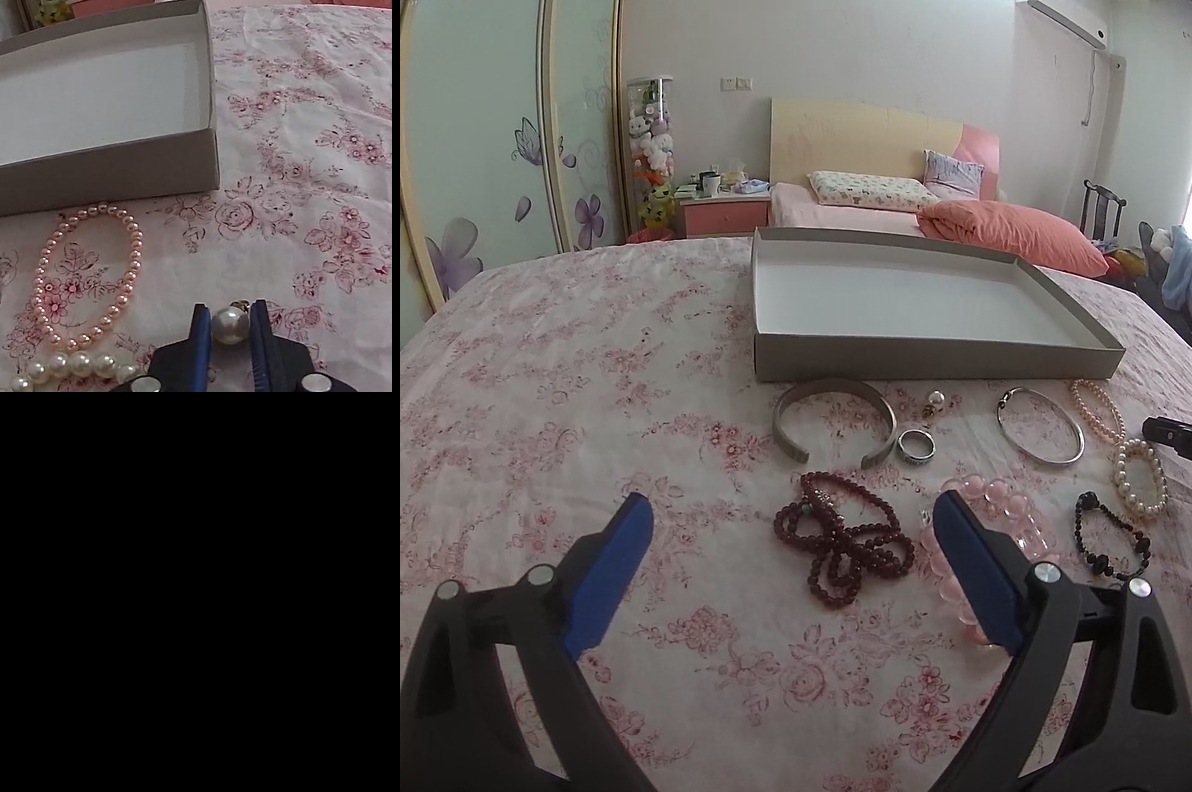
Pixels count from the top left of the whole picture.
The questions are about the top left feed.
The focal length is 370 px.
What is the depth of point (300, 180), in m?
0.175
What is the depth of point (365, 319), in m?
0.127
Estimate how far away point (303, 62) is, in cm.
25.5
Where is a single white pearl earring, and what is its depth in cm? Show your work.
Pixel: (230, 328)
Endpoints: (231, 303), (231, 344)
Apparent span = 344 − 303 = 41 px
Actual span ≈ 1.4 cm
Depth = focal length × actual span ÷ apparent span = 370 × 1.4 ÷ 41 = 12.6 cm
